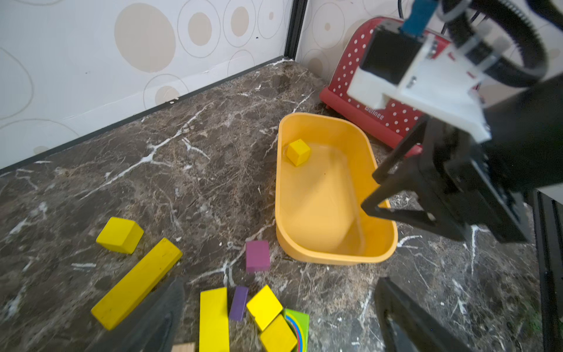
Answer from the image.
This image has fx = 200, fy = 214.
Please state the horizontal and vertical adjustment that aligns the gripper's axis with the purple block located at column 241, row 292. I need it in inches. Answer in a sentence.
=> Go 1.7 in left and 4.8 in down.
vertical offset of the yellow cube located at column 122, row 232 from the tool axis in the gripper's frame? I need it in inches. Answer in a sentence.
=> The gripper should go 2.9 in down.
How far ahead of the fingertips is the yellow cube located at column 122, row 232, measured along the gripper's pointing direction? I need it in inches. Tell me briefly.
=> 4.7 in along the approach axis.
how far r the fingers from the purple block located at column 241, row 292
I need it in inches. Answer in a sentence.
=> I'd put it at 6.0 in.
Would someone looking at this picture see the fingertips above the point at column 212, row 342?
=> Yes.
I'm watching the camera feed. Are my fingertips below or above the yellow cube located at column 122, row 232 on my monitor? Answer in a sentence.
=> The fingertips appear below the yellow cube located at column 122, row 232 in the picture.
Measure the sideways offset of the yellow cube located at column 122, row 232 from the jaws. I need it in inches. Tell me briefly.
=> Just about 7.4 in left.
